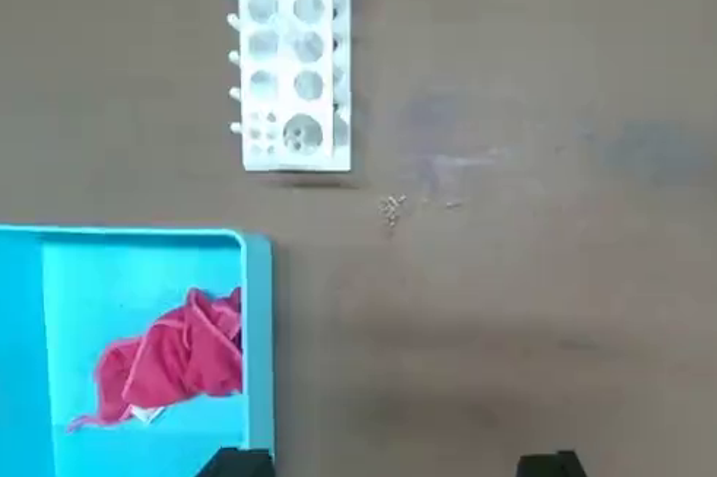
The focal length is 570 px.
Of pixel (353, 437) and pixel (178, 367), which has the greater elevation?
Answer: pixel (178, 367)
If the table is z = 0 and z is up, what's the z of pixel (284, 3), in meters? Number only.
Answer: 0.097
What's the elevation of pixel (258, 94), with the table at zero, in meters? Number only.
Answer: 0.096
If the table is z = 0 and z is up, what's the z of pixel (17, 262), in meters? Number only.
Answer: 0.030
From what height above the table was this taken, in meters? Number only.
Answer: 0.540
